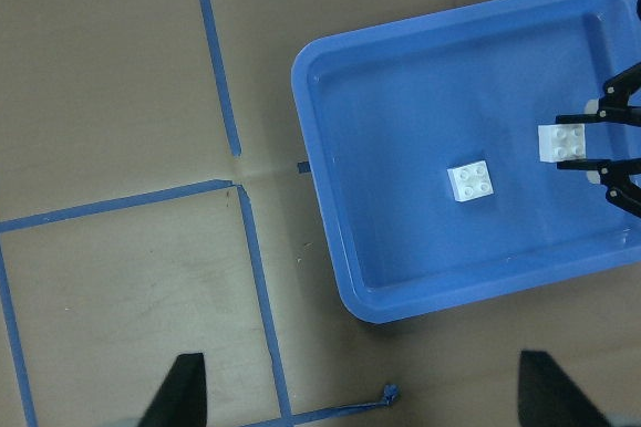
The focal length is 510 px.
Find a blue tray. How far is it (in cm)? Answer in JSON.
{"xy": [414, 99], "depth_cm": 49.8}
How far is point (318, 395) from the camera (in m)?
0.498
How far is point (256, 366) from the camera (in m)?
0.496
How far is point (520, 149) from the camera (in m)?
0.502
